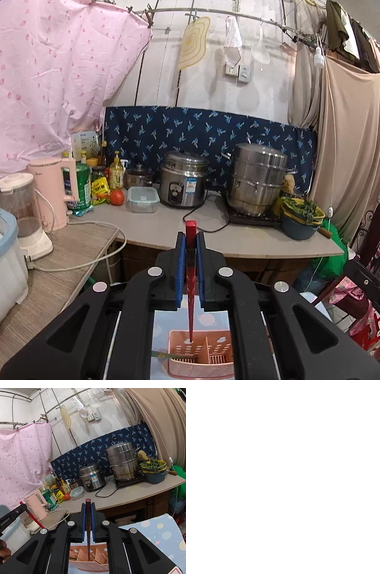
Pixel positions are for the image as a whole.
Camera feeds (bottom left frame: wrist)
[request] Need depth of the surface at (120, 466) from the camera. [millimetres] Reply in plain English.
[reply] The surface at (120, 466) has a depth from the camera of 711 millimetres.
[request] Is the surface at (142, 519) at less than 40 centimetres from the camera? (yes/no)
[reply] No.
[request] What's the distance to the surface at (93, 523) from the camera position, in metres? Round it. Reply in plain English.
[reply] The surface at (93, 523) lies at roughly 0.08 metres from the camera.
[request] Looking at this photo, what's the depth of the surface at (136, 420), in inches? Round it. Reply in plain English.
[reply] The estimated depth of the surface at (136, 420) from the camera is 32 inches.
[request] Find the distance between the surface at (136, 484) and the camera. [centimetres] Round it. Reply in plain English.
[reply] From where the picture was taken, the surface at (136, 484) is about 72 centimetres away.
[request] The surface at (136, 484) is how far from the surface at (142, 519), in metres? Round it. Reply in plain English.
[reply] Going straight from the surface at (142, 519) to the surface at (136, 484) covers 0.50 metres.
